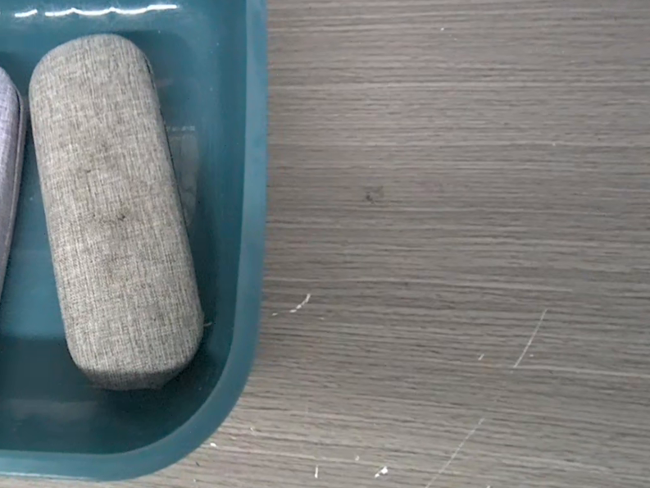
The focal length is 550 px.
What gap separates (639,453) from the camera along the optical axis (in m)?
0.26

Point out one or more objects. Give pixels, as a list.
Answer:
- teal tray (247, 127)

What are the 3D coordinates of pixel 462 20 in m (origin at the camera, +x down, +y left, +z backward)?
(-0.103, -0.061, -0.320)

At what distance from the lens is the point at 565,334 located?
0.885 feet

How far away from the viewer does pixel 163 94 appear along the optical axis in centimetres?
27.4

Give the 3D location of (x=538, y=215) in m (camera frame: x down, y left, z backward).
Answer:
(-0.011, -0.085, -0.287)

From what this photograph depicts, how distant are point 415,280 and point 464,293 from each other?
0.066 ft

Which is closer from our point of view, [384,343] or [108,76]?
[108,76]

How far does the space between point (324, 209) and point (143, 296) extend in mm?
102

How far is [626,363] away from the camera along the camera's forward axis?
26.9cm

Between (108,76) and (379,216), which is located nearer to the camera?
(108,76)

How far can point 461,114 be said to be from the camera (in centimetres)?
30.1

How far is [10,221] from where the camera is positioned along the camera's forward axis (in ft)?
0.74

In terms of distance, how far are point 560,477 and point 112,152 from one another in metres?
0.21

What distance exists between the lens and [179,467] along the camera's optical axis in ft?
0.74

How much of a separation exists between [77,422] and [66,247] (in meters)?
0.07

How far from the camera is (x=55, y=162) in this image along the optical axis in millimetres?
215

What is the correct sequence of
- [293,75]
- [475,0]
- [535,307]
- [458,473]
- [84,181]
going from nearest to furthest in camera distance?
[84,181] → [458,473] → [535,307] → [293,75] → [475,0]
